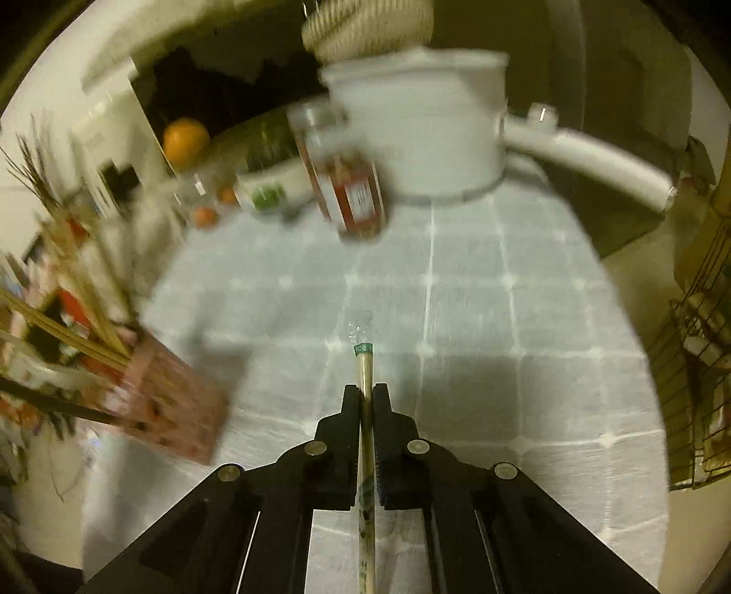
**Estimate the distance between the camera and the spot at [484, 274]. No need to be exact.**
232mm

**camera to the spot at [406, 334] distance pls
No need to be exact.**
218mm

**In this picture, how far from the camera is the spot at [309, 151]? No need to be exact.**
218mm

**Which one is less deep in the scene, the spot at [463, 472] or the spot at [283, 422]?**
the spot at [463, 472]

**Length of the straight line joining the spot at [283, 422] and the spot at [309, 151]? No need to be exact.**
231mm

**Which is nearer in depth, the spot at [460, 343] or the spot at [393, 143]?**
the spot at [460, 343]

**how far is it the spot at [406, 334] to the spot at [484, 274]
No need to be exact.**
91mm

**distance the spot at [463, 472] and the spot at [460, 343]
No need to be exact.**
145mm

